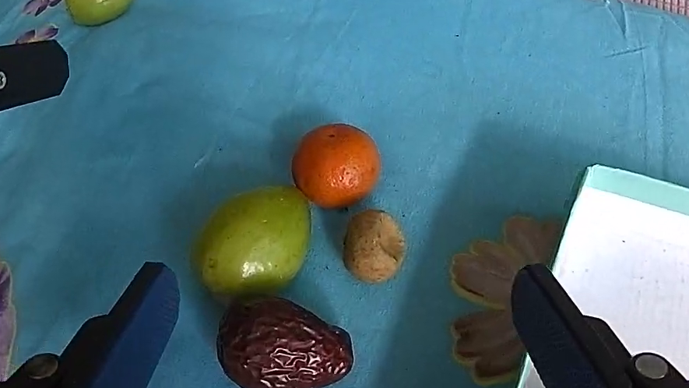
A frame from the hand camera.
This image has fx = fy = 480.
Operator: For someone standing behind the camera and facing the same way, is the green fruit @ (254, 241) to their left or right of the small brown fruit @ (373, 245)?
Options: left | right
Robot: left
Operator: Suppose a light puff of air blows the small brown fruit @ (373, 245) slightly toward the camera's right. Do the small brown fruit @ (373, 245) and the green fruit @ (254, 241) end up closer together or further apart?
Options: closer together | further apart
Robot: further apart
